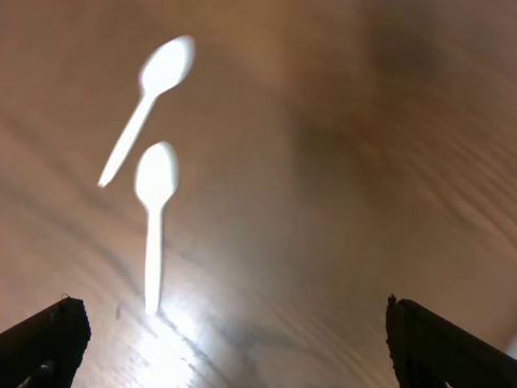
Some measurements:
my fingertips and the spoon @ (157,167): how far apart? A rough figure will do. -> The gap is 28cm.
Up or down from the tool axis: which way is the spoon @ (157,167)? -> Move down.
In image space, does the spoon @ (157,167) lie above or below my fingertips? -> The spoon @ (157,167) appears above the fingertips in the image.
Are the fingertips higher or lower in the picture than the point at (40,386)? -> The fingertips are higher in the picture.
